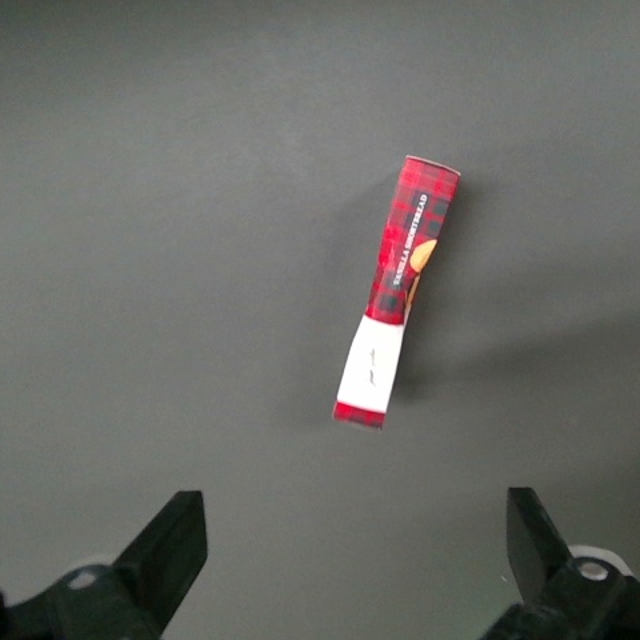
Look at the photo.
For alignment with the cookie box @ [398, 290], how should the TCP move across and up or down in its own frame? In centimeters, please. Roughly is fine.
It's 2 centimeters right and 4 centimeters up.
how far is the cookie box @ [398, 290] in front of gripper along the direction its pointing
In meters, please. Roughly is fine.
Around 0.22 meters to go.
